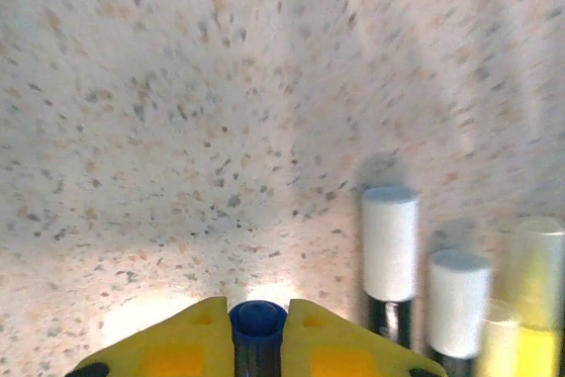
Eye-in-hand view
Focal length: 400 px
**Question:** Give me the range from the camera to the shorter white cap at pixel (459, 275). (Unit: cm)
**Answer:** 11.8 cm.

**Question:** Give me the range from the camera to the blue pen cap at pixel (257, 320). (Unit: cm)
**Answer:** 8.7 cm.

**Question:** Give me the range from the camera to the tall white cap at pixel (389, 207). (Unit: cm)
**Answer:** 10.9 cm.

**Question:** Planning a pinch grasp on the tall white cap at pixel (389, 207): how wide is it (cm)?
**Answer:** 1.6 cm.

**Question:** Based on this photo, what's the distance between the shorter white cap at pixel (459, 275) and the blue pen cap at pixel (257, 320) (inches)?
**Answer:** 2.7 in.

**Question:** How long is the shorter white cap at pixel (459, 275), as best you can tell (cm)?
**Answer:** 3.4 cm.

